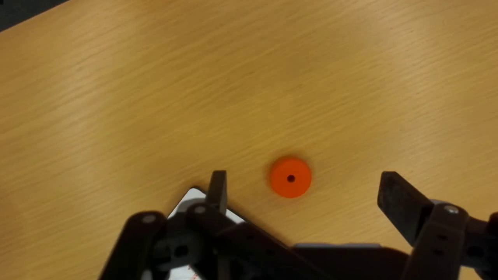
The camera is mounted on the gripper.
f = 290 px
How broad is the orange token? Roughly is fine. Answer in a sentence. Measured across, the orange token comes to 4 centimetres.
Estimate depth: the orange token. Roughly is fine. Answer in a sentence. The camera sees the orange token at a depth of 25 centimetres.
